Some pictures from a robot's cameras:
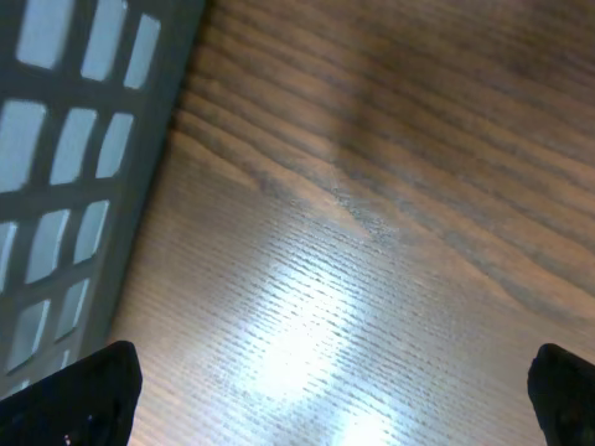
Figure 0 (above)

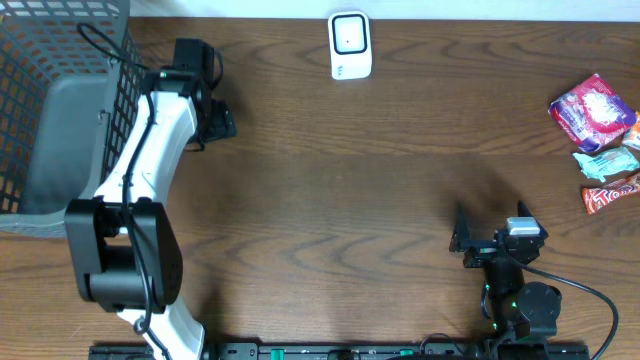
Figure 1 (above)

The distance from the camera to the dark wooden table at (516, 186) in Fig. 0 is 17.1 centimetres.
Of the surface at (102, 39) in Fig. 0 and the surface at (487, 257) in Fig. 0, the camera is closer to the surface at (102, 39) in Fig. 0.
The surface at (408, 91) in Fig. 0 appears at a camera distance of 17.9 centimetres.
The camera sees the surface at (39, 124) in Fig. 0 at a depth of 12.1 centimetres.
